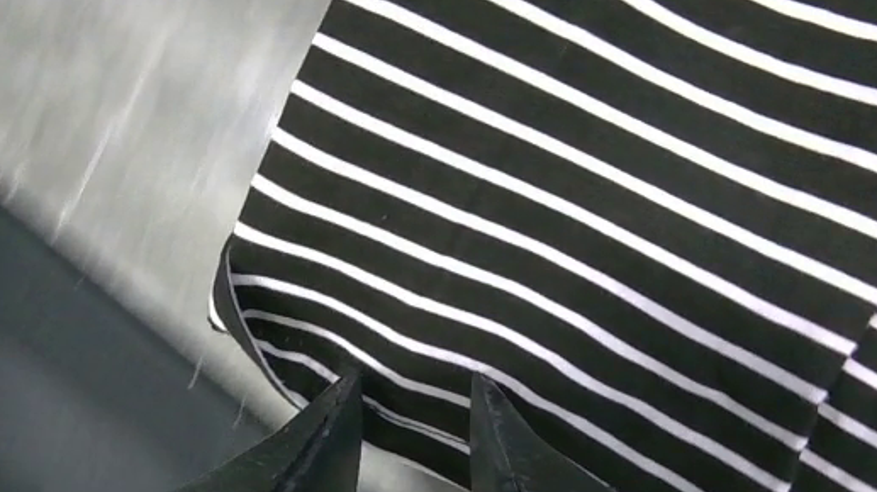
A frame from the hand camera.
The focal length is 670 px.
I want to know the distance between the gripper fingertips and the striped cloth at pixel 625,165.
0.066 metres
